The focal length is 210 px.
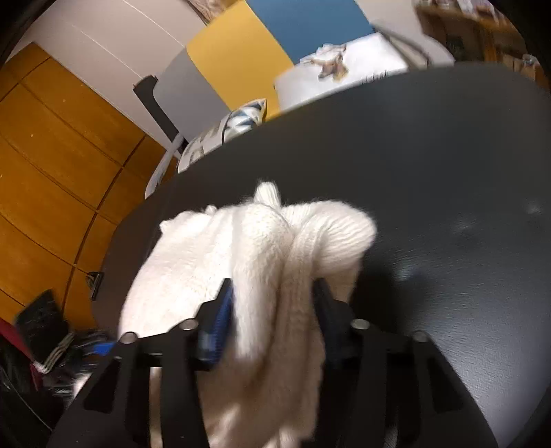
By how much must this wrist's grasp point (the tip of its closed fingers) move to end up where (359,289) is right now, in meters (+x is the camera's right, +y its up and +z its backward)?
(0.065, -0.008, -0.018)

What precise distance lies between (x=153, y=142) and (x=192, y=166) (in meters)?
1.412

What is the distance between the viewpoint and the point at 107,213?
3.720ft

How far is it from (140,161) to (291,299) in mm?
1791

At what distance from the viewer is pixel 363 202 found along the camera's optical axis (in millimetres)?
181

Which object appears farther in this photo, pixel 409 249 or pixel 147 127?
pixel 147 127

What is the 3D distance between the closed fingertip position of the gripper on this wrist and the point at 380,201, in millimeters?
122

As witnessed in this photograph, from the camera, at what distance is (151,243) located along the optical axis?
464 millimetres

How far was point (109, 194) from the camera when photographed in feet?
3.813

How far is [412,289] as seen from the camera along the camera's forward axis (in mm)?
122

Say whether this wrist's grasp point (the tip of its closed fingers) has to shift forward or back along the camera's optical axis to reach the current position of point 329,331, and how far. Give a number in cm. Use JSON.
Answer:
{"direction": "back", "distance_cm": 5.6}

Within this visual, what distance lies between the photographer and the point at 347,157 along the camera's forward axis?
0.219 meters

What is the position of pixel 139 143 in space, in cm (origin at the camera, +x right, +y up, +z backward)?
(-110.1, 72.8, -141.2)

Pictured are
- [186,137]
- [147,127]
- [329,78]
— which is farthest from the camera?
[147,127]

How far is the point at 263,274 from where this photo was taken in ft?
0.339

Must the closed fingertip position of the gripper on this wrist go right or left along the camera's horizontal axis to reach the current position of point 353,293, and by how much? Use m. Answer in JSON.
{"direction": "right", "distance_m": 0.060}

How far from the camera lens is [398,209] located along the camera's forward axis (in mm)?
157

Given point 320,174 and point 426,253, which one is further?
point 320,174

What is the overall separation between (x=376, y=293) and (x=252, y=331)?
0.322 ft

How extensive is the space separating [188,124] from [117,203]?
75.4 centimetres

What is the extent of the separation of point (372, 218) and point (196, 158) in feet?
2.890

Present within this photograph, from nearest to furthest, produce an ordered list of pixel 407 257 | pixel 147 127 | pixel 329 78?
pixel 407 257 → pixel 329 78 → pixel 147 127

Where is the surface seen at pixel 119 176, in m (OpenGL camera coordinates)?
(-1.132, 0.406, -1.243)

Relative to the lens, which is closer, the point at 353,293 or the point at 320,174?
the point at 353,293

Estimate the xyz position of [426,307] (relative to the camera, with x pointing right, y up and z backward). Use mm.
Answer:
(105, -52, -109)

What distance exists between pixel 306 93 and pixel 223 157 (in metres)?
0.412

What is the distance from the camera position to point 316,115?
0.302m
